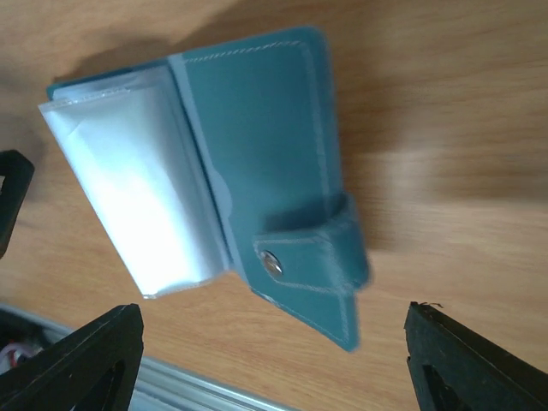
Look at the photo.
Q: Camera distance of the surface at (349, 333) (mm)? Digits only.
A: 109
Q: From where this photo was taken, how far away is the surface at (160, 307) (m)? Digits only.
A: 0.242
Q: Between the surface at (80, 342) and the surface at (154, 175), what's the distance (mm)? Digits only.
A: 70
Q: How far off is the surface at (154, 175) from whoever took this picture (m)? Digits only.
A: 0.128
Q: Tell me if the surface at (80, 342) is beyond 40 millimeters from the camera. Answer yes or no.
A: yes
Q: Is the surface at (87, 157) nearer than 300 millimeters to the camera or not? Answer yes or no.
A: yes
